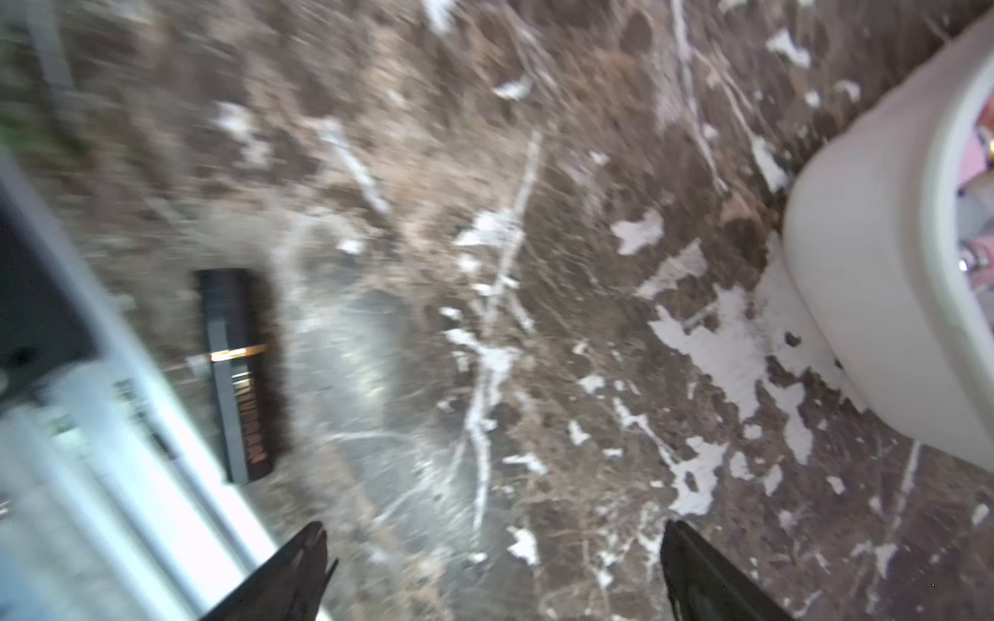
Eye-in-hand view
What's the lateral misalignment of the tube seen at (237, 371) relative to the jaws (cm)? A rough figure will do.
left by 11 cm
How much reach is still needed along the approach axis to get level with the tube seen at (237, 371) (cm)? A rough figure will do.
around 5 cm
